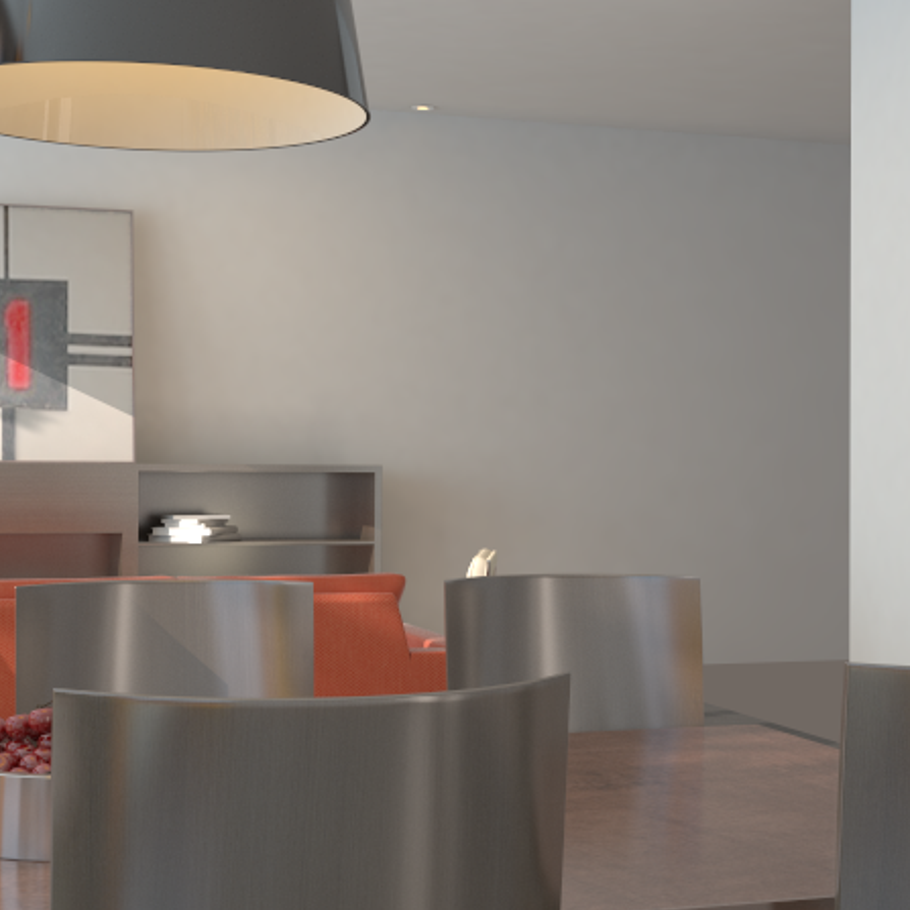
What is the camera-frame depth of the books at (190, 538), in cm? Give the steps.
Edge pixels: (148, 539), (237, 535)
Real span parallel to the image plane ≈ 45.6 cm
Span in the image = √((237 − 148)² + (539 − 535)²) = 89 px
Focal length ≈ 1810 px
Distance from the camera = focal length × real span / span in the image = 1810 × 45.6 / 89 = 927.4 cm
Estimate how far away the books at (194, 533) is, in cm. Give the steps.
Edge pixels: (151, 533), (237, 535)
Real span parallel to the image plane ≈ 44.3 cm
Span in the image = √((237 − 151)² + (535 − 533)²) = 86 px
Distance from the camera = focal length × real span / span in the image = 1810 × 44.3 / 86 = 932.4 cm
